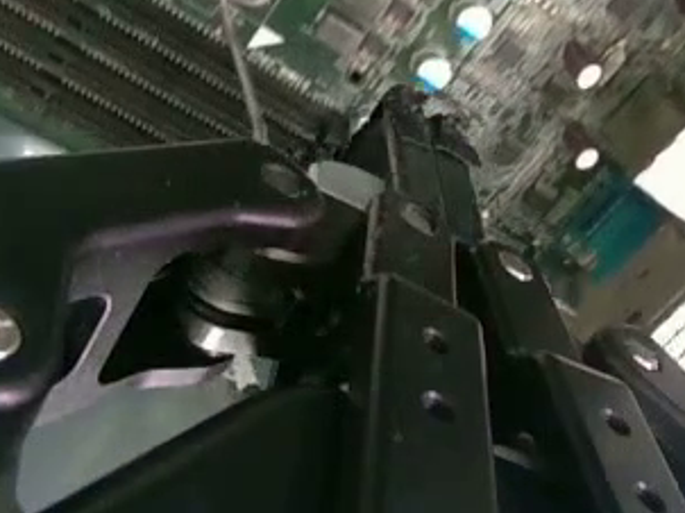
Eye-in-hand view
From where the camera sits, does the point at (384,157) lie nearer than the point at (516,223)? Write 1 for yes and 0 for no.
1
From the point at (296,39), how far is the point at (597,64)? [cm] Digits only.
7.1
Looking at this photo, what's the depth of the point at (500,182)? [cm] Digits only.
23.2
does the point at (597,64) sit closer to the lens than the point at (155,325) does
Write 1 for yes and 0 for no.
0
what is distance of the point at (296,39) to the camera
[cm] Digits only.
20.9
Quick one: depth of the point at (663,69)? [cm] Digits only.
21.4
